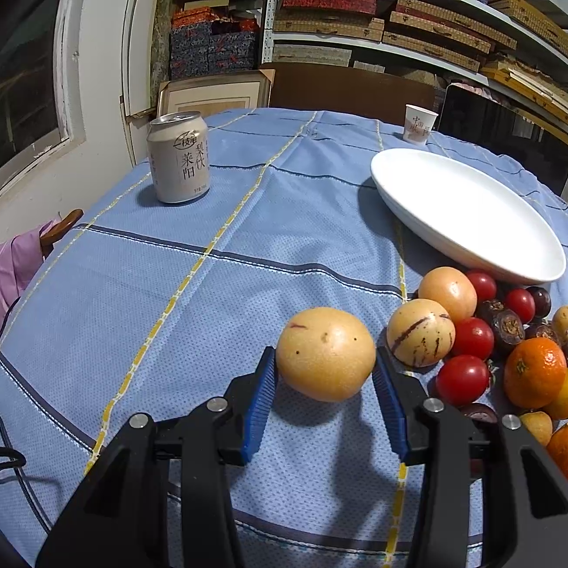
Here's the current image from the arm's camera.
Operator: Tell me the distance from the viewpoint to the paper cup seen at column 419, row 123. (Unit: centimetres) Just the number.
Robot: 46.3
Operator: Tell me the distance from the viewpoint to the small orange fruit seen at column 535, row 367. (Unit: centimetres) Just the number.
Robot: 11.3
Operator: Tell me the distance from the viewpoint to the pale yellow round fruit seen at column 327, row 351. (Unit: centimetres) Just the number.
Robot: 10.4
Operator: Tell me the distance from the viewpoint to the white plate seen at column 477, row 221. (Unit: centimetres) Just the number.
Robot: 27.7
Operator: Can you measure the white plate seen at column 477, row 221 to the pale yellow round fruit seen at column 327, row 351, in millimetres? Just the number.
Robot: 271
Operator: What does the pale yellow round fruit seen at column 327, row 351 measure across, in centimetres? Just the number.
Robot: 4.2
